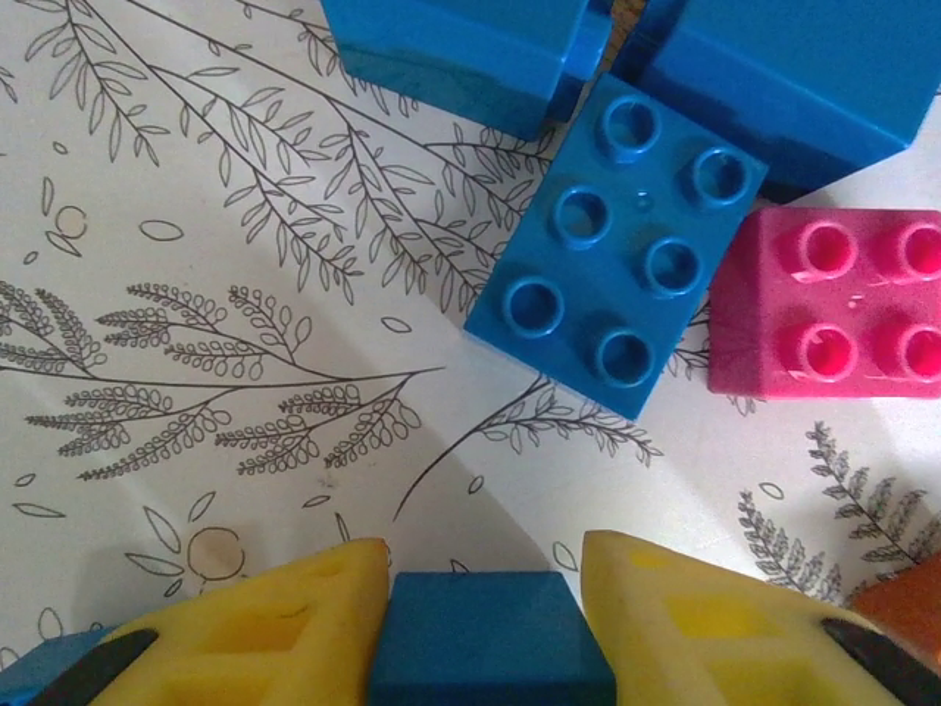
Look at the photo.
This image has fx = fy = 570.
When passing the blue lego seen at (488,647) over to the pink brick seen at (822,302), does the object travel leftward in the photo? Format: JSON
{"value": "no"}
If you read the photo like a line of English text, does the pink brick seen at (822,302) come before or after the middle? Format: JSON
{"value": "after"}
In a top-to-bottom list of what's in the photo, would the blue lego seen at (488,647) be placed ahead of the blue six-stud brick seen at (610,243)? Format: JSON
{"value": "no"}
